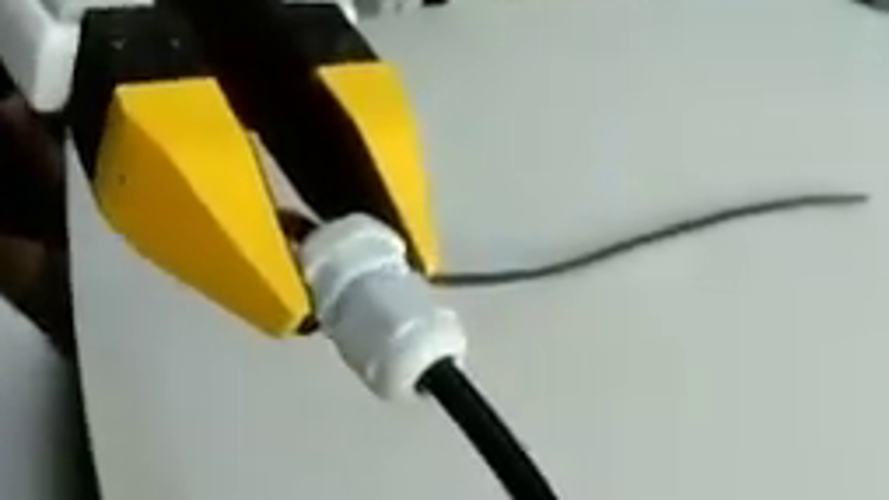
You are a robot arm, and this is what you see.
Edge to edge, how wide is the gland?
18 mm wide.

How far away does the gland sit from the point where this was shot?
About 112 mm.

